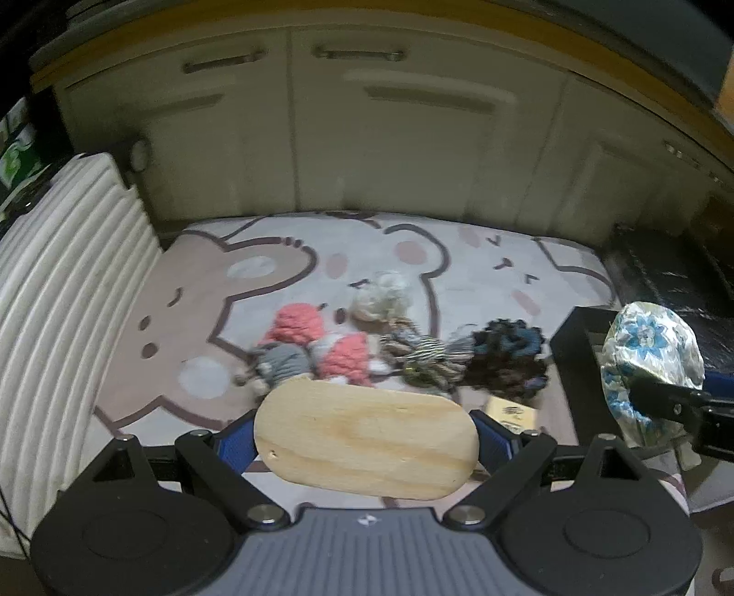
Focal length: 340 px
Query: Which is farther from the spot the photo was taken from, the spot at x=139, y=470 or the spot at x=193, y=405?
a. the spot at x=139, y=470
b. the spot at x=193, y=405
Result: b
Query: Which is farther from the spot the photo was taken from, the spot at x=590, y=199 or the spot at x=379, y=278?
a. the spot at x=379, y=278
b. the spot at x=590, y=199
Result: b
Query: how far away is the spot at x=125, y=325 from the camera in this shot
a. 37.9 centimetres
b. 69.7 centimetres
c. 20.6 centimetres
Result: a
